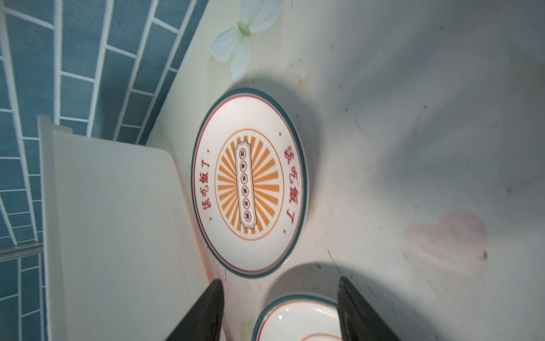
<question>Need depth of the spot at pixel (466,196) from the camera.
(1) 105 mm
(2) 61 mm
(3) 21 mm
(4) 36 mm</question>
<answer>1</answer>
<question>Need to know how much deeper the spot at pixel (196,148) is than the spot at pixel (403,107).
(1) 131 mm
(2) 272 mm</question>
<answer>1</answer>
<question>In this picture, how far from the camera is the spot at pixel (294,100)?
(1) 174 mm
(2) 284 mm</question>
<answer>1</answer>
